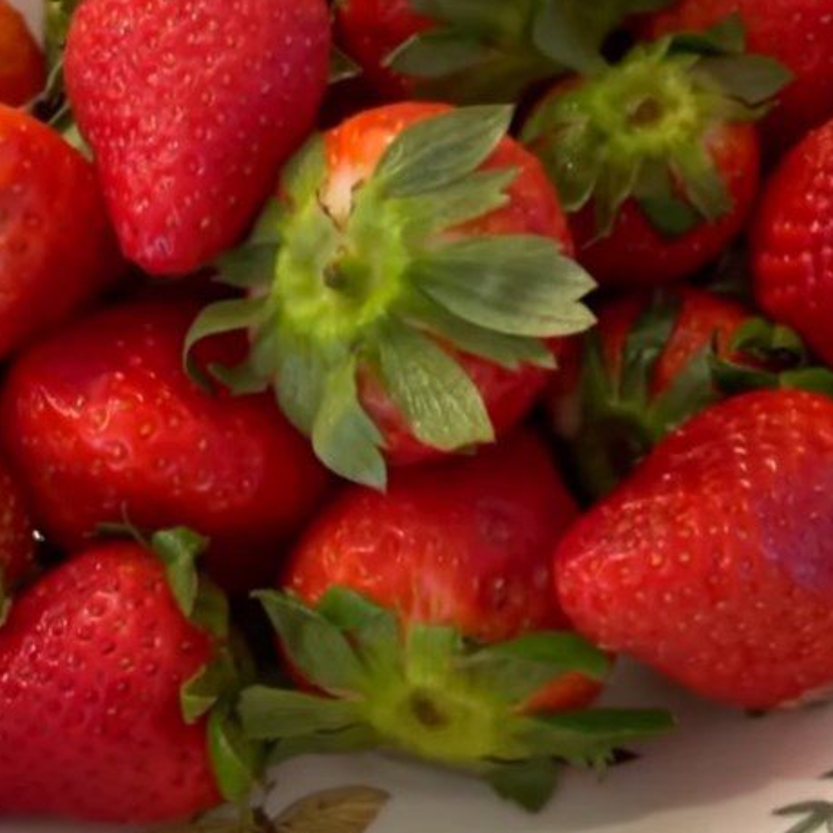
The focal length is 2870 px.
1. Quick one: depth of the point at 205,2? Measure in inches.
approximately 11.9 in
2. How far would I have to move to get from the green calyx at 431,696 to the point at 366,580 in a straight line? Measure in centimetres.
approximately 1.4 cm
